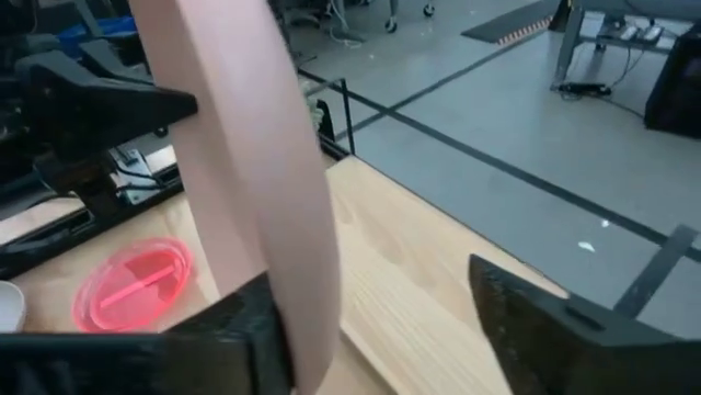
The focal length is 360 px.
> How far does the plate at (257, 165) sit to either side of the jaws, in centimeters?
The lateral move that lines the hand up with the plate at (257, 165) is 3.0 centimeters to the left.
